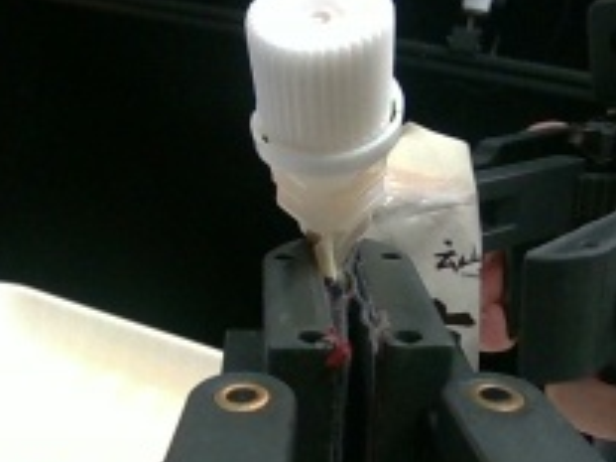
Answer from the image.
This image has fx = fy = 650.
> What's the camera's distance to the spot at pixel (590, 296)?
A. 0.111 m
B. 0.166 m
A. 0.111 m
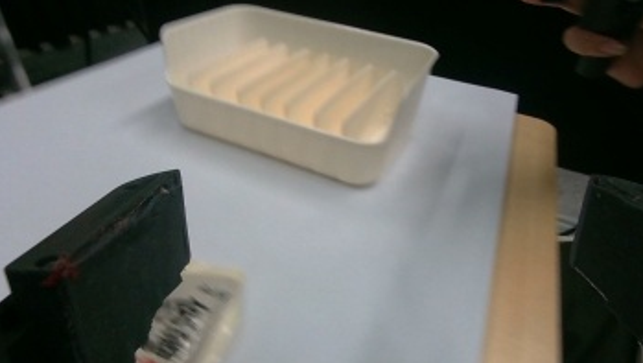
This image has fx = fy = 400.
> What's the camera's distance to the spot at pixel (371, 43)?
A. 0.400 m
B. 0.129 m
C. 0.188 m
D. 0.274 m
A. 0.400 m
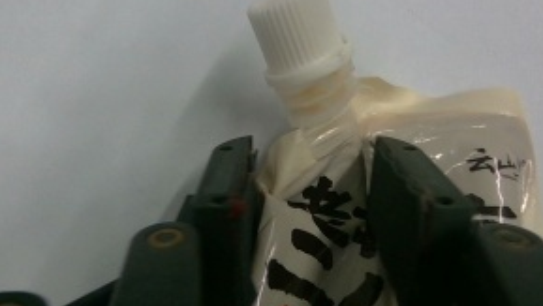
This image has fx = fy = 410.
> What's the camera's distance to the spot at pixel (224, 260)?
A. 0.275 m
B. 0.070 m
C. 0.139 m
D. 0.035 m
B. 0.070 m
